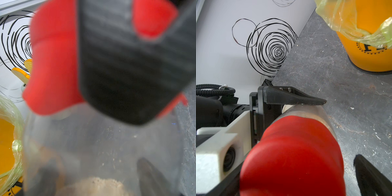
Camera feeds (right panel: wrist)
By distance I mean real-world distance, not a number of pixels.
Input: How far would I have to move to get from the spot at pixel 249,25 to the spot at pixel 350,106 in a straight line?
Output: about 22.7 inches
Input: How far would I have to move to get from the spot at pixel 249,18 to the spot at pixel 368,20 in a straight line?
Output: about 22.0 inches
Input: How far would I have to move to get from the spot at pixel 210,134 to the spot at pixel 199,63 in a straight line?
Output: about 23.7 inches
Input: distance from camera to the spot at pixel 249,18?
Output: about 21.5 inches
Input: Depth order question: does the spot at pixel 346,151 come after the spot at pixel 249,25 going away from the camera? Answer yes or no.
Output: no
